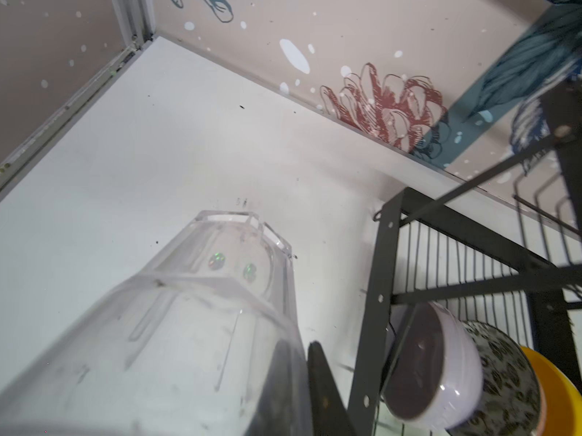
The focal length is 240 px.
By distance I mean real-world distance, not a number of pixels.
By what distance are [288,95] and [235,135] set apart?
14.3 centimetres

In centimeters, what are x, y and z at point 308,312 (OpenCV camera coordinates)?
(2.2, 11.1, 31.0)

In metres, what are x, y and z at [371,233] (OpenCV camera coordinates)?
(0.127, 0.022, 0.381)

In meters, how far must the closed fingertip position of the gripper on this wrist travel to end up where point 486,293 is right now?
0.156

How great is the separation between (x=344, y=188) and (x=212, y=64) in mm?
301

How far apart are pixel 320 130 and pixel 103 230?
344 mm

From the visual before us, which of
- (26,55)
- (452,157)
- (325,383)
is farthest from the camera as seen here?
(452,157)

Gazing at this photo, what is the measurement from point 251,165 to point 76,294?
0.244 m

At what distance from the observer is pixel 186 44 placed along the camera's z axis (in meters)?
0.446

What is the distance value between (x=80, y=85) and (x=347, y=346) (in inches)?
21.00

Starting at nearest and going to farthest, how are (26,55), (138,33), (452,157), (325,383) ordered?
(325,383)
(26,55)
(138,33)
(452,157)

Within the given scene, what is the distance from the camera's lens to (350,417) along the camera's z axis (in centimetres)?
24.5

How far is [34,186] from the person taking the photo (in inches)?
11.06

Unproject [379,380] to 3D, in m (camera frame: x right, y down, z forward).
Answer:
(0.083, 0.140, 0.228)

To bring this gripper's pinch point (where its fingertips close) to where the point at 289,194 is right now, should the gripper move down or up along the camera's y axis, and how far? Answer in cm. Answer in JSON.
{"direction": "up", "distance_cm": 8.3}

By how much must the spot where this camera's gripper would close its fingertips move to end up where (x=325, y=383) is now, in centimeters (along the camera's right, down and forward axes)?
(0.8, -0.4, -2.3)

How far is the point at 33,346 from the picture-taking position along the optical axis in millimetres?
234

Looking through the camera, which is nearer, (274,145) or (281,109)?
(274,145)

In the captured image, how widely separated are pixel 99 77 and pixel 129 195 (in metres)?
0.243

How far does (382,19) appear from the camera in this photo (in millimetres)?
345

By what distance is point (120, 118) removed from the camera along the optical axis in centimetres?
33.9

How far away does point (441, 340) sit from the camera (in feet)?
0.719

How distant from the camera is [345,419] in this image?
2.39 inches

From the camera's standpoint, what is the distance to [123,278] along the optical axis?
0.272m

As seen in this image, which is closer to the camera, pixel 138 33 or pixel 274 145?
pixel 274 145

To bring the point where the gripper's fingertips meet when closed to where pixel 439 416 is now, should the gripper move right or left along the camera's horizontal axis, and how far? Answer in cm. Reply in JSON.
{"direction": "right", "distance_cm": 12.1}
